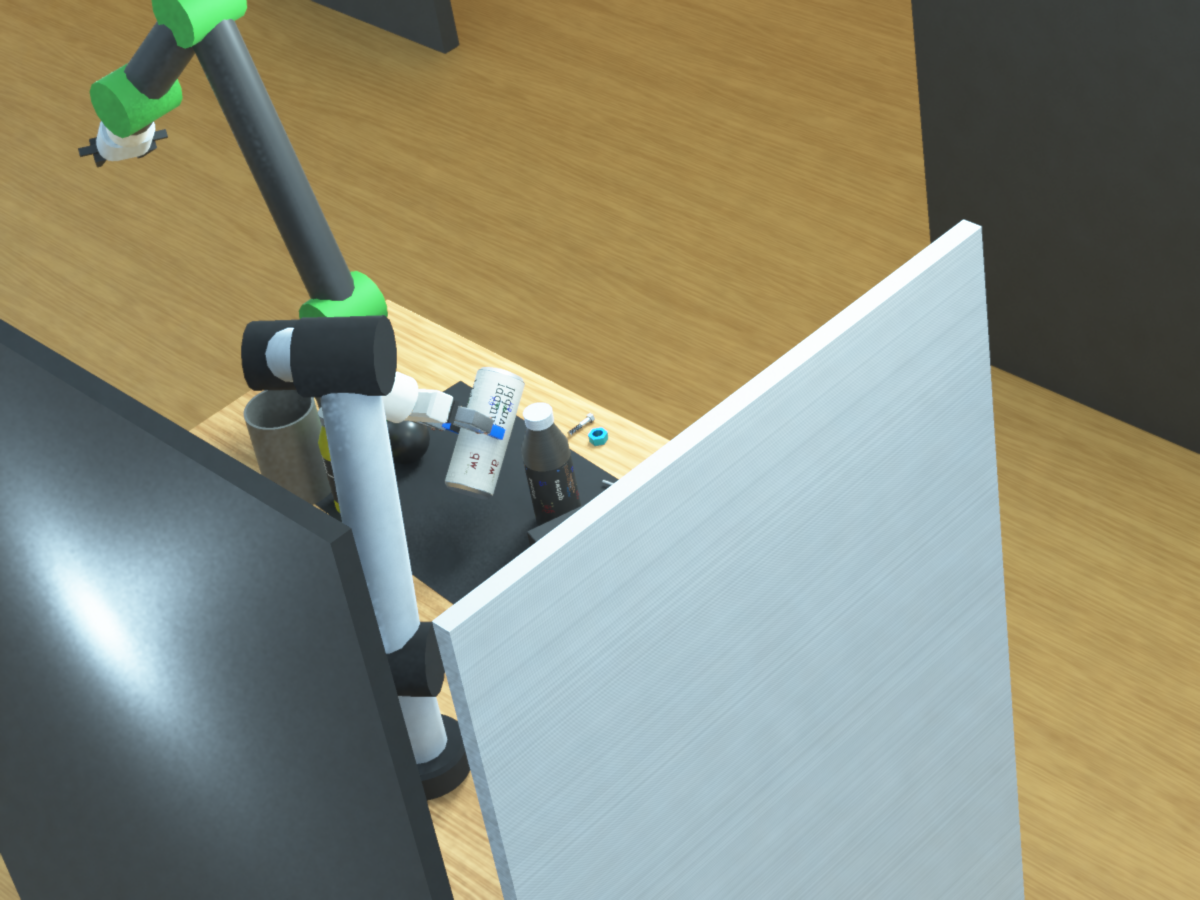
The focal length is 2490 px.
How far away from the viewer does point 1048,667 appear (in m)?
3.609

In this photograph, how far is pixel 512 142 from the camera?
497.4 cm

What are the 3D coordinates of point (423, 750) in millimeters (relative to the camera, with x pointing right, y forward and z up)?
(-168, 2366, -285)

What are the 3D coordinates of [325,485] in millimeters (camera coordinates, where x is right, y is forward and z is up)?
(-305, 2767, -39)

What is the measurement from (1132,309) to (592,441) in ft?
4.525

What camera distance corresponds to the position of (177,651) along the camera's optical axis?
2.123 metres

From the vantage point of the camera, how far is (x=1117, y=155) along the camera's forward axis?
369.7 centimetres

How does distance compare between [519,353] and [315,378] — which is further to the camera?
[519,353]

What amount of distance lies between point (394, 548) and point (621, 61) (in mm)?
3050

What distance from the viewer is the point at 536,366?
14.343 feet

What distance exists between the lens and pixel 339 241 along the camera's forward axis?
4.784 m

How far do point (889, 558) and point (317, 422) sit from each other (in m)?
0.731

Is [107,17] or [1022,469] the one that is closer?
[1022,469]

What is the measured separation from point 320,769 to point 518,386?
72.0cm

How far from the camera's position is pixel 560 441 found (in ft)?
8.545

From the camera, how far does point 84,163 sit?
5.163 metres

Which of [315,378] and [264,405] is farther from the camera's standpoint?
[264,405]

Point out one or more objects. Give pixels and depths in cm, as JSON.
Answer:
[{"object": "bottle", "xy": [548, 465], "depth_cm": 260.5}, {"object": "can", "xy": [483, 449], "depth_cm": 263.0}]
